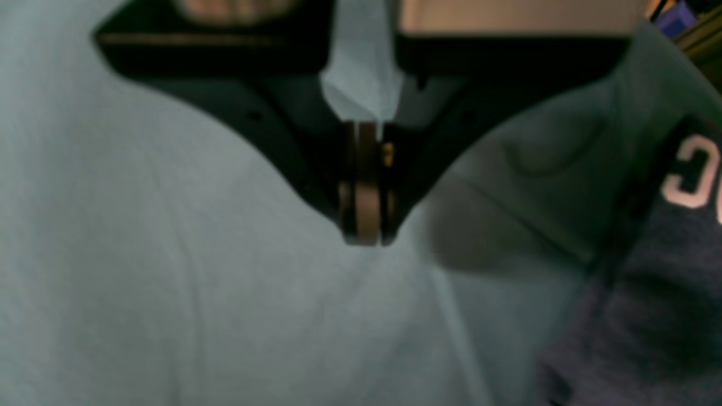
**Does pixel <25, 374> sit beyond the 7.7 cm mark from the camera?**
yep

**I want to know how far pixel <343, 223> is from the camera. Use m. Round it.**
Pixel <343, 223> sits about 0.10 m away.

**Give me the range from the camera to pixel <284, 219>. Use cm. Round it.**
16 cm or so.

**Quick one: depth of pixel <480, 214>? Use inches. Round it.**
Around 7 in.

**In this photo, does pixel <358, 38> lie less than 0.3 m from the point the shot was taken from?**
yep

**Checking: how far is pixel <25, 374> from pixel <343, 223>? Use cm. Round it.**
approx 18 cm

